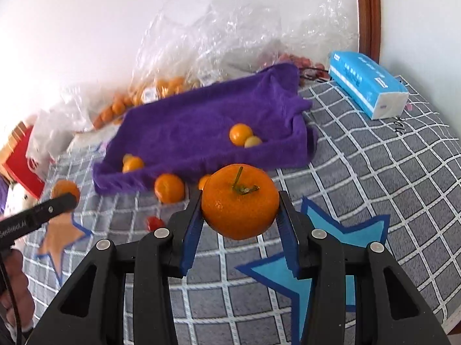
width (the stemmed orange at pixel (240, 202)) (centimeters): 4
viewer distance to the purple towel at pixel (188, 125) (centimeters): 36
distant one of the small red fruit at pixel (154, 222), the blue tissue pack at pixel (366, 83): blue tissue pack
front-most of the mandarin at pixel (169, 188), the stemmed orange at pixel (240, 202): stemmed orange
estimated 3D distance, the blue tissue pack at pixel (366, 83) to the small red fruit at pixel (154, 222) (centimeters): 36
